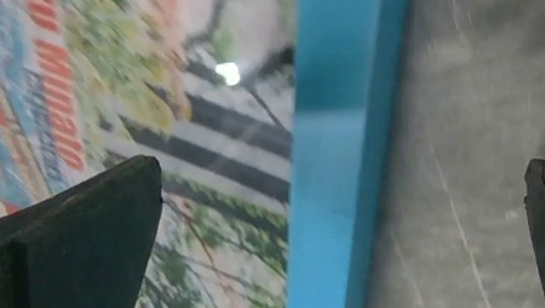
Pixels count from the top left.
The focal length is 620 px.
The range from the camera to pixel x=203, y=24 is 6.5 in.
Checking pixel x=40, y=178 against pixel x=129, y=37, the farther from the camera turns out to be pixel x=40, y=178.
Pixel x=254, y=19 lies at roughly 6.1 in from the camera.
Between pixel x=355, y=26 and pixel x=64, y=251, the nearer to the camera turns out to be pixel x=64, y=251.
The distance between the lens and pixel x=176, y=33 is 6.8 in.
